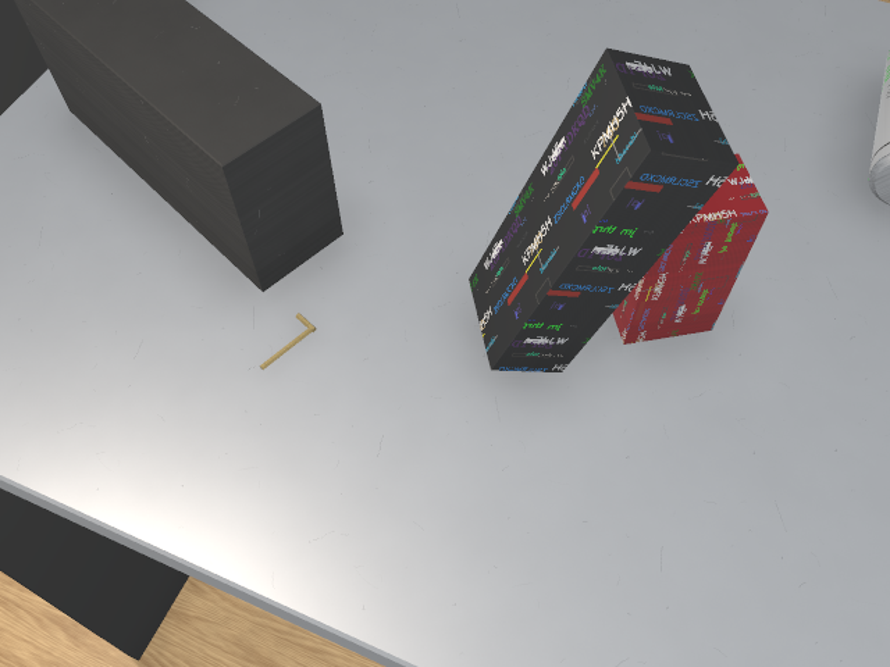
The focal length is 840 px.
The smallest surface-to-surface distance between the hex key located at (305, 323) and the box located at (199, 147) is 1 inch.
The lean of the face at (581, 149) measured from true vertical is 21 degrees.
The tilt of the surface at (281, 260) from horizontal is 90 degrees.
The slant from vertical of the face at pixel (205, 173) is 0 degrees.
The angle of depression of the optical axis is 57 degrees.
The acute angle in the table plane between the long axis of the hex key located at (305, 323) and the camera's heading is 46 degrees.
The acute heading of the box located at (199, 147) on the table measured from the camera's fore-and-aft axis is 44 degrees.
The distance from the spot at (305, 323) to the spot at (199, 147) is 5 inches.
